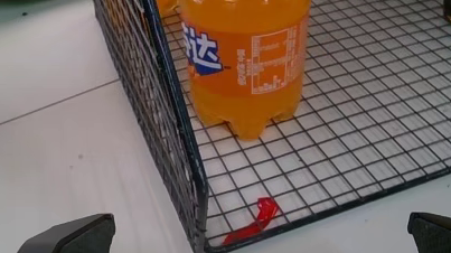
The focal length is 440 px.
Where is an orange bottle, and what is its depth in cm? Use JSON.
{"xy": [243, 26], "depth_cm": 19.3}
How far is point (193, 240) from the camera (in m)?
0.192
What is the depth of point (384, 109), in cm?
25.8
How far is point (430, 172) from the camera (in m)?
0.223
